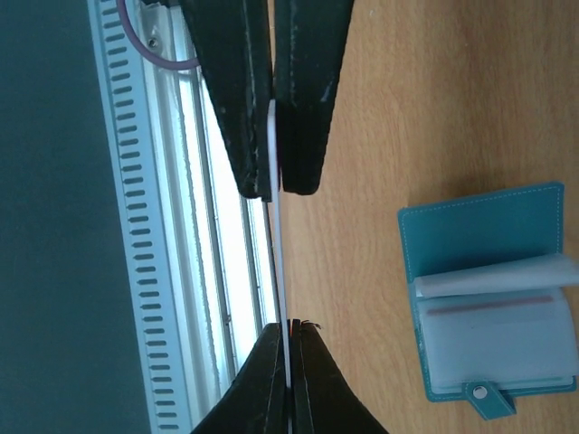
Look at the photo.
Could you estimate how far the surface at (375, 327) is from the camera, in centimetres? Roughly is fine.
28 cm
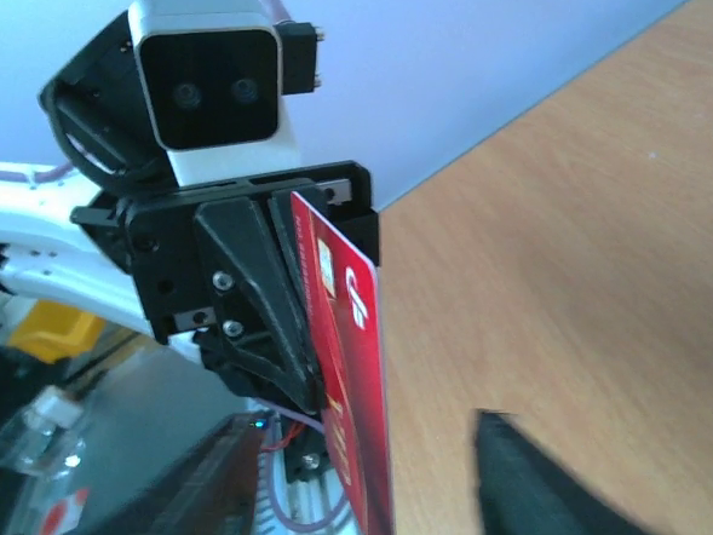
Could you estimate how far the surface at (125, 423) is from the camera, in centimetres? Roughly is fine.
71 cm
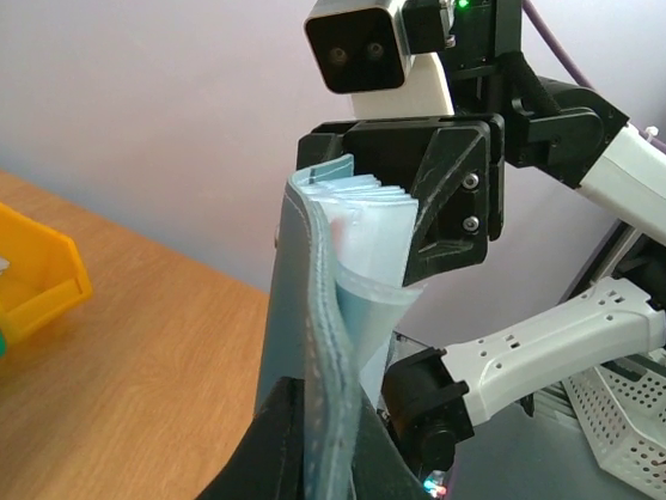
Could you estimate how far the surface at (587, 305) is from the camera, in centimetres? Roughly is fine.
44 cm
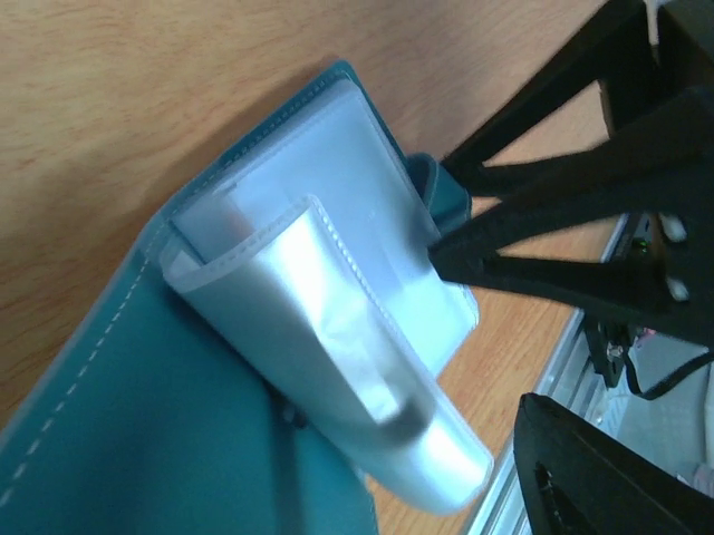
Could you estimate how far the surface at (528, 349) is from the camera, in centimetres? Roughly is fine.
25 cm
